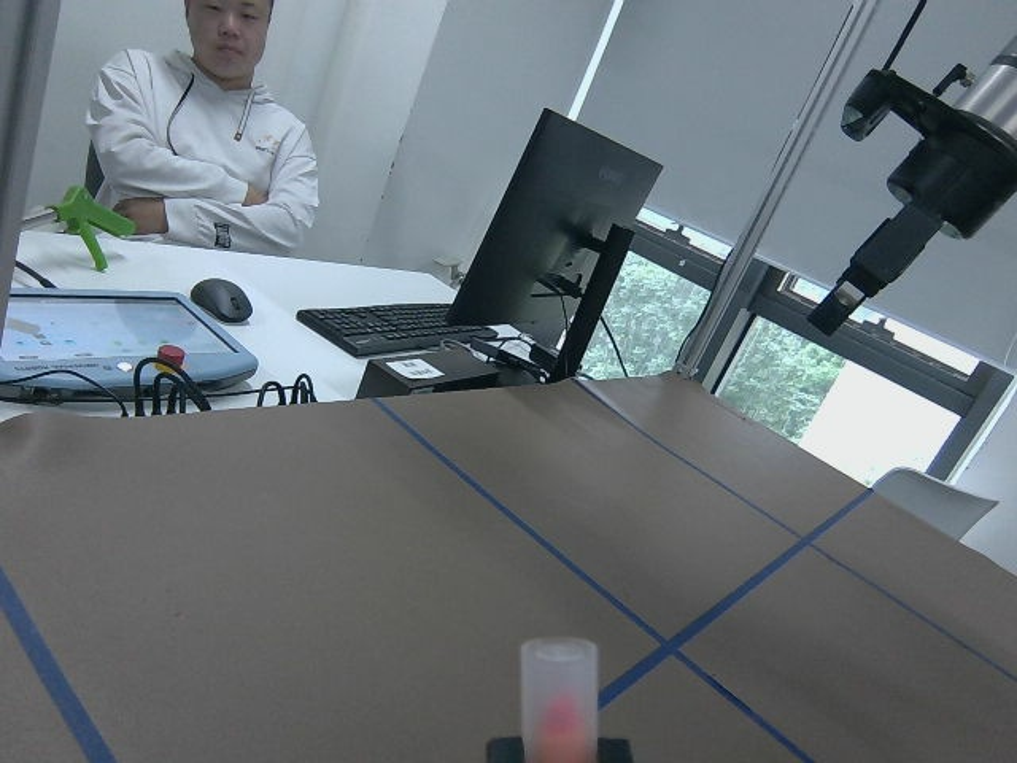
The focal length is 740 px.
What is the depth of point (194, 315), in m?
1.002
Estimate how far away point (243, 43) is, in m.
1.624
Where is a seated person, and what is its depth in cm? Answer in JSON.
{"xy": [199, 143], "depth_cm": 162.4}
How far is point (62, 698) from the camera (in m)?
0.359
